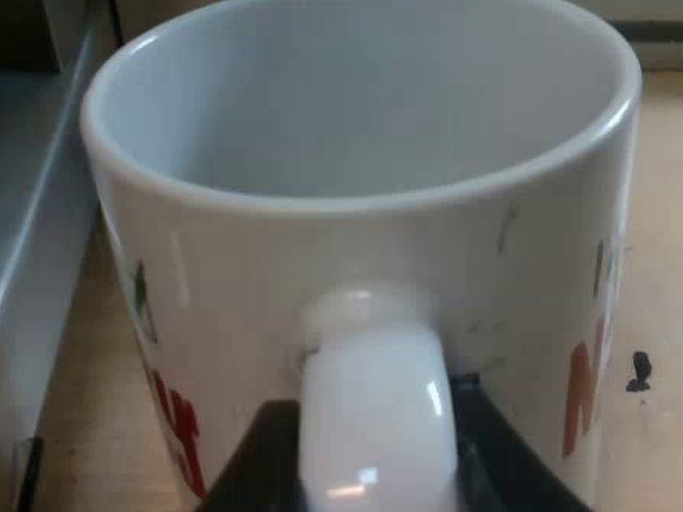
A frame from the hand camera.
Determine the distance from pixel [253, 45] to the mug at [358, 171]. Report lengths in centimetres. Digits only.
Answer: 3.6
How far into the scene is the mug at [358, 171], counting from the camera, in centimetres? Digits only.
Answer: 19.1
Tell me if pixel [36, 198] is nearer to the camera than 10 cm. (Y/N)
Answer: N
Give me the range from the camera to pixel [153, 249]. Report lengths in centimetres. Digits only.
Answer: 12.2
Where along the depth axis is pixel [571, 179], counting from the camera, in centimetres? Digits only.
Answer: 11.7
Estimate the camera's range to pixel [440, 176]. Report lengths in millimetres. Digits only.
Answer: 188
